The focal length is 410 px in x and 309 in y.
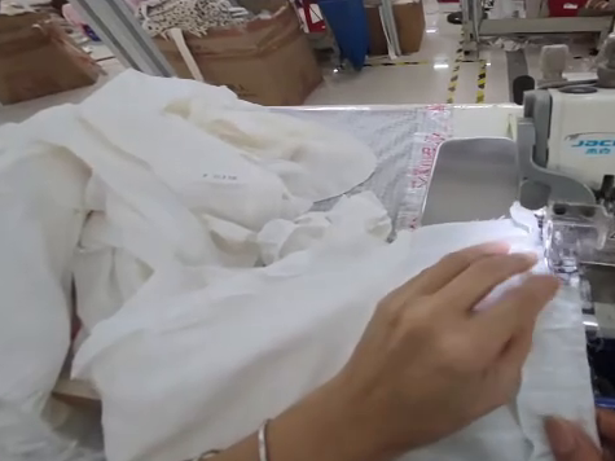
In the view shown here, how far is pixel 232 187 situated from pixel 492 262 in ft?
0.965

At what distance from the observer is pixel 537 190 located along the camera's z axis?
204mm

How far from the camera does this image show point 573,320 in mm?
225

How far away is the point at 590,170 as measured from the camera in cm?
18.7

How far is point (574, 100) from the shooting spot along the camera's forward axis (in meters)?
0.163

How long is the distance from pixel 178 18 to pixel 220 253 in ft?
5.408

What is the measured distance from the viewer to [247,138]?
0.507 meters

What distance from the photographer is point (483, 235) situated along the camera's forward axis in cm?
27.7

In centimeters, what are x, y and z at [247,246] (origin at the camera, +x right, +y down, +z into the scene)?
(-5.3, 1.6, 43.3)

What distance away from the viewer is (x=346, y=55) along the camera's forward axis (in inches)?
80.59

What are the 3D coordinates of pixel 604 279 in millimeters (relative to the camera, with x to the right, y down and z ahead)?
(196, 47, 255)

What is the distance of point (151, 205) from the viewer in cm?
43.0

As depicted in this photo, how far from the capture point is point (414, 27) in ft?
6.955

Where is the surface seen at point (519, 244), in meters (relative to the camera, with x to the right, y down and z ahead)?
(0.134, 0.015, 0.249)
